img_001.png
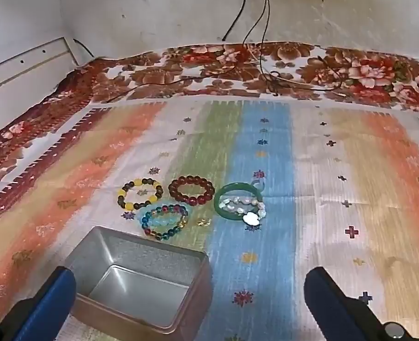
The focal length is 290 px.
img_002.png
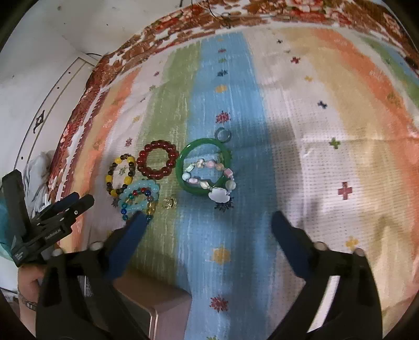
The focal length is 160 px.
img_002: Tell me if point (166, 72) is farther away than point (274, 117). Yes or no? Yes
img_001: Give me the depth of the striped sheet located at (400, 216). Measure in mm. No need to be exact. 361 millimeters
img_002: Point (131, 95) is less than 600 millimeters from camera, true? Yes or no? Yes
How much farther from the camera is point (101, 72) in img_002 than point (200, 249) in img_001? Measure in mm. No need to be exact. 285 millimeters
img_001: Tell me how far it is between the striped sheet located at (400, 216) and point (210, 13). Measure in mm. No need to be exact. 1056 millimeters
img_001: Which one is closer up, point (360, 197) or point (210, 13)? Point (360, 197)
